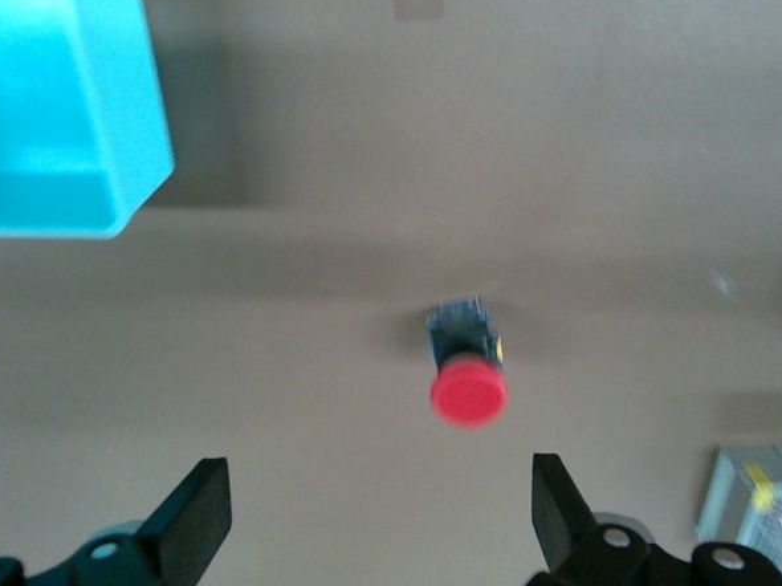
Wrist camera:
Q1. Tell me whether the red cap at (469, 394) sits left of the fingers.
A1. no

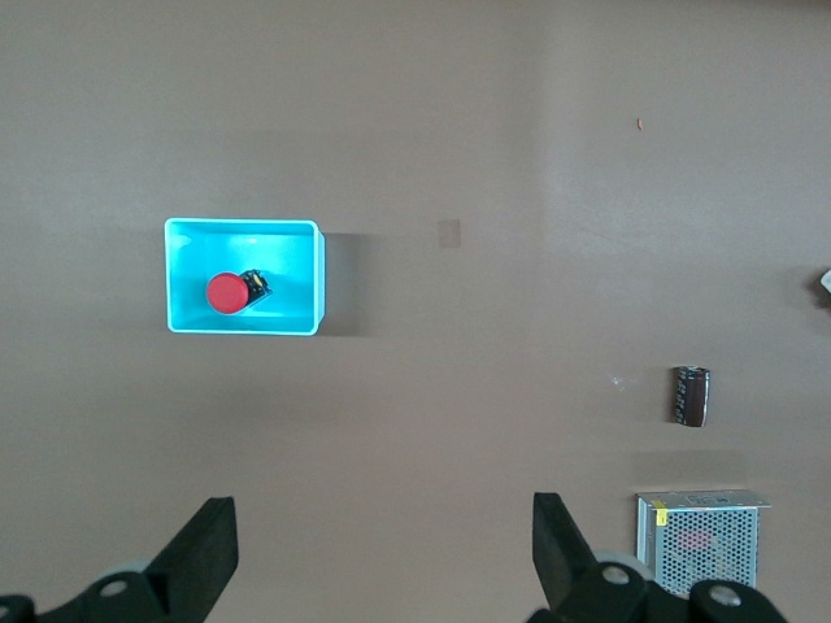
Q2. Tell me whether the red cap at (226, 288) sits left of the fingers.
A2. yes

